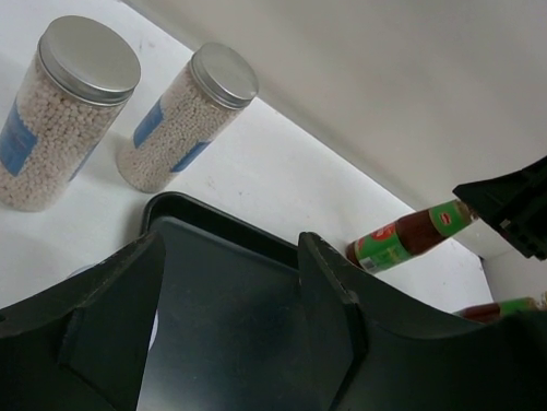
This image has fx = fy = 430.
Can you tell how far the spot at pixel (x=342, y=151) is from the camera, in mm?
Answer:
743
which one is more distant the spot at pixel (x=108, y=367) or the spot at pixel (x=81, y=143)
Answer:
spot at pixel (x=81, y=143)
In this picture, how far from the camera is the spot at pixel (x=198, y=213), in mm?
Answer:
421
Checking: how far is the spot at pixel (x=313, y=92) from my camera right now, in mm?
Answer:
669
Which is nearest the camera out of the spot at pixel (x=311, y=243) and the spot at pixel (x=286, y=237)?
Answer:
spot at pixel (x=311, y=243)
